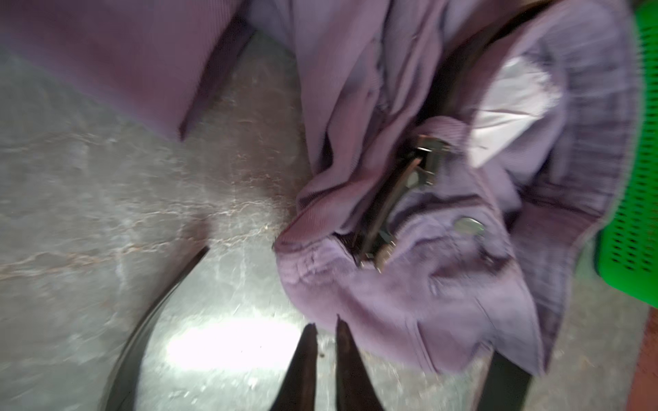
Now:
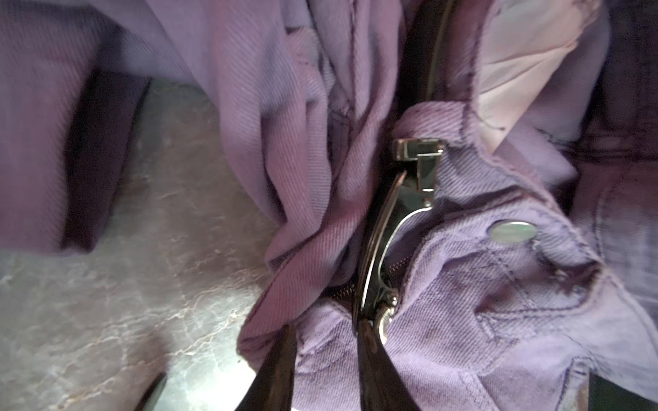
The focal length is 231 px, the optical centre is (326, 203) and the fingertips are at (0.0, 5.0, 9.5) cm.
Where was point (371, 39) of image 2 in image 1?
[416, 67]
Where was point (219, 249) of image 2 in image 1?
[269, 174]
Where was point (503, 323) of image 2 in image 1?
[445, 286]
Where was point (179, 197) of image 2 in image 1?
[251, 125]
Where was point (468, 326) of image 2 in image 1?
[422, 286]
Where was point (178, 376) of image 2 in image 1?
[214, 258]
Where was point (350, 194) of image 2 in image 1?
[371, 164]
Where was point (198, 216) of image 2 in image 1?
[261, 145]
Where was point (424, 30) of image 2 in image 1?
[449, 73]
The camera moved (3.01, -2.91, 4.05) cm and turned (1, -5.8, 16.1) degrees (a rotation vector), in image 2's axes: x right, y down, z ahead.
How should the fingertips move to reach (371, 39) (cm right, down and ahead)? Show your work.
Same point in image 1: (416, 67)
Lens distortion: small, but non-square pixels can throw off triangulation
Depth ≈ 9.3 cm
Right of the camera ≈ 1.8 cm
Down from the camera ≈ -6.2 cm
Offset = (right, down, depth) - fingertips = (1.8, -6.2, 9.3) - (0.0, 5.0, 9.5) = (1.8, -11.2, -0.2) cm
Between the fingers? no
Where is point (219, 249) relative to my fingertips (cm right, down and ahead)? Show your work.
Same point in image 1: (269, 174)
Lens distortion: small
Without the rotation = (269, 174) rotated by (-1, 5.8, -16.1) degrees = (288, 192)
Disparity in x = 288 - 219 = 69 px
Pixels from centre = 288 - 326 = -38 px
Depth = (focal length × move right - pixels from centre × move ahead) / disparity = (231 × 3.01 - (-38) × 4.05) / 69 = (695.31 - (-153.9)) / 69 = 849.21 / 69 = 12.3 cm
Right of the camera ≈ -5.8 cm
Down from the camera ≈ 2.3 cm
Offset = (right, down, depth) - fingertips = (-5.8, 2.3, 12.3) - (0.0, 5.0, 9.5) = (-5.8, -2.7, 2.8) cm
Between the fingers? no
